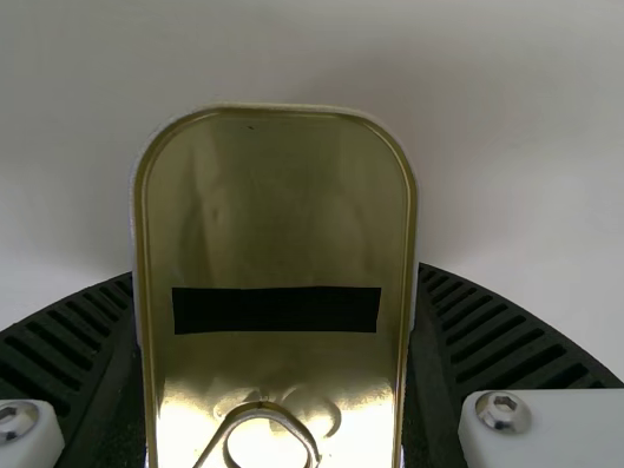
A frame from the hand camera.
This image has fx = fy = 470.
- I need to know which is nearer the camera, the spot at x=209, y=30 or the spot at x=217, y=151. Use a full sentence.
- Comparing the spot at x=209, y=30 and the spot at x=217, y=151, the smaller distance from the camera belongs to the spot at x=217, y=151.
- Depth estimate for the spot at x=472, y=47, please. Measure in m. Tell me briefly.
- The spot at x=472, y=47 sits 0.132 m from the camera.
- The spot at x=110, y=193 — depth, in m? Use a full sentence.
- The spot at x=110, y=193 has a depth from the camera of 0.136 m.
